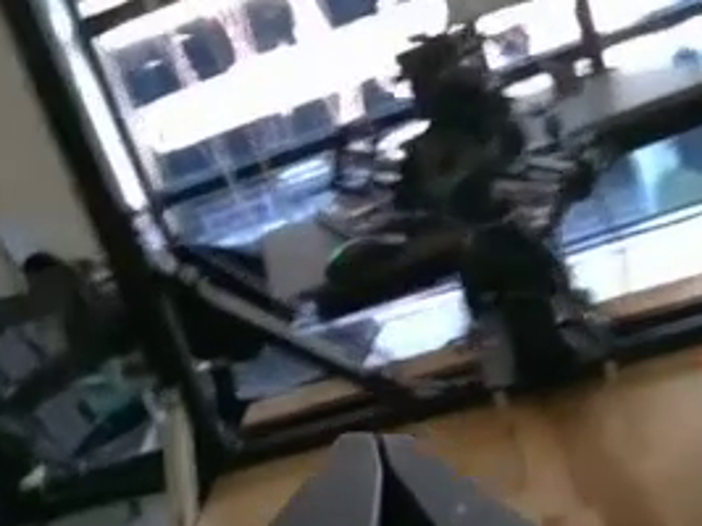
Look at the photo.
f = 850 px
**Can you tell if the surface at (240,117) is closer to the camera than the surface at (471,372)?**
No

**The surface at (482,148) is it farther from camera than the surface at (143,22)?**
No

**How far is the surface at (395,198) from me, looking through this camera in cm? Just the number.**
68.0

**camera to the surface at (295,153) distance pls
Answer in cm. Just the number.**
412.3

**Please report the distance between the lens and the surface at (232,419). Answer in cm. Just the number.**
97.6

